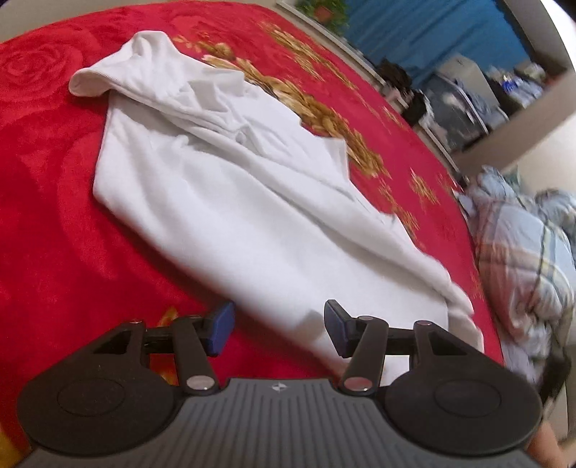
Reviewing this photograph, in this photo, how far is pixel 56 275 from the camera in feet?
0.36

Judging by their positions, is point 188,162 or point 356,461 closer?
point 356,461

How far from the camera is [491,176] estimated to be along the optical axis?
49.33 inches

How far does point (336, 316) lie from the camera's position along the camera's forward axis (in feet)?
0.41

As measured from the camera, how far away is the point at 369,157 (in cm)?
53.0

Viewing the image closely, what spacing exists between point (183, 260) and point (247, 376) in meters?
0.09

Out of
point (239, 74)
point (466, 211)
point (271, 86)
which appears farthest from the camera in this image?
point (466, 211)

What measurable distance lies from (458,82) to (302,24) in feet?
4.31

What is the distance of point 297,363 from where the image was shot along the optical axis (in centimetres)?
18.4

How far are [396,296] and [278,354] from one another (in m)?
0.18

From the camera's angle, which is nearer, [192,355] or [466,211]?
[192,355]

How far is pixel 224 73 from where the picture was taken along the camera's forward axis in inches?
9.77

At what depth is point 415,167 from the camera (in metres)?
0.83

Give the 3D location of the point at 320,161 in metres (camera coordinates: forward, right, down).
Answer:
(0.329, 0.051, -0.101)

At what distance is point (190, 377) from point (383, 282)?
26.3 centimetres

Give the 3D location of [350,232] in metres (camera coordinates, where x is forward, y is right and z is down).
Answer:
(0.267, 0.071, -0.008)

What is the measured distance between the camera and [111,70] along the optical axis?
165 mm

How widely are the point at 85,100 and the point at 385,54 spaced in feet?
8.45

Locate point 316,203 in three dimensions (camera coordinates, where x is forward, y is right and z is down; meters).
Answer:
(0.249, 0.033, -0.034)

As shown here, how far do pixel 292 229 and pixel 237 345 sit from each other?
100mm

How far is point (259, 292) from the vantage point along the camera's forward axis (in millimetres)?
167

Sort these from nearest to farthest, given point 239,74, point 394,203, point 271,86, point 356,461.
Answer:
point 356,461
point 239,74
point 271,86
point 394,203

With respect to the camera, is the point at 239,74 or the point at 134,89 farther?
the point at 239,74
